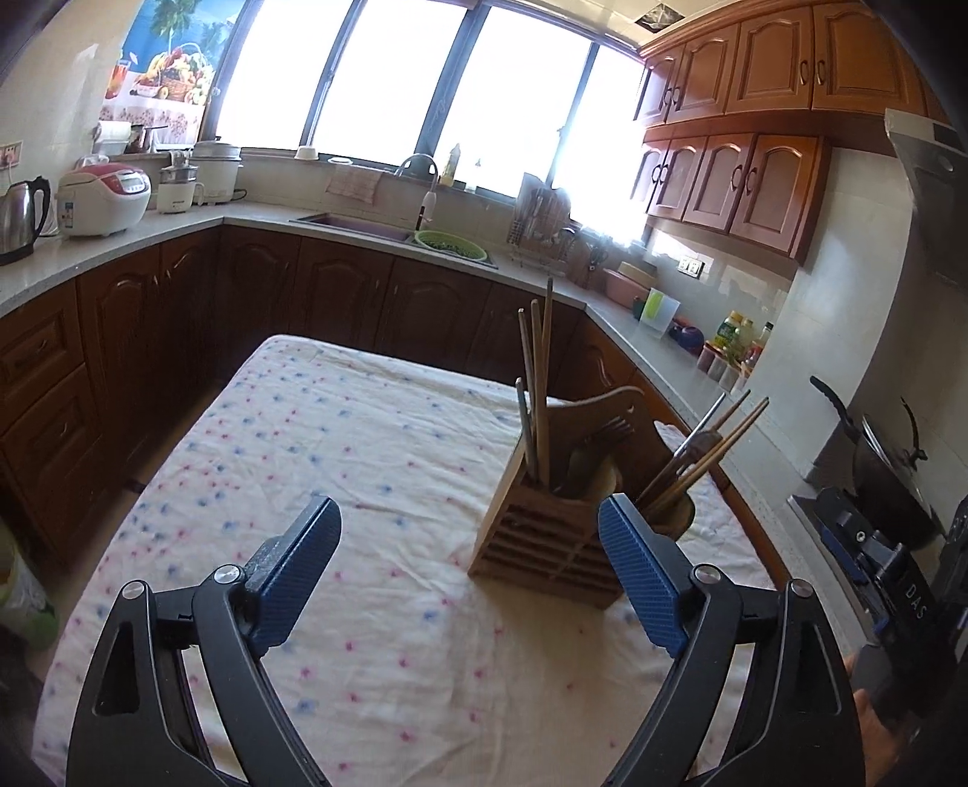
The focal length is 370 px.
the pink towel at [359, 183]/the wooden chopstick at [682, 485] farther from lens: pink towel
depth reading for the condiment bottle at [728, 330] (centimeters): 111
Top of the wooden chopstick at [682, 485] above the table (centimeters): 17
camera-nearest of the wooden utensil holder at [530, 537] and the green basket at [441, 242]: wooden utensil holder
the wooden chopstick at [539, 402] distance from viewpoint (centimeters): 23
